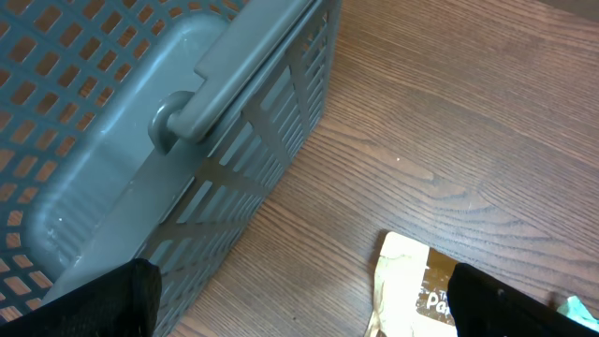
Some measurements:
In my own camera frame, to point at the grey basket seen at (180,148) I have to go up.
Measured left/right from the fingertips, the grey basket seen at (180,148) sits 1.8 inches left.
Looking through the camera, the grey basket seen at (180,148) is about 4.7 inches away.
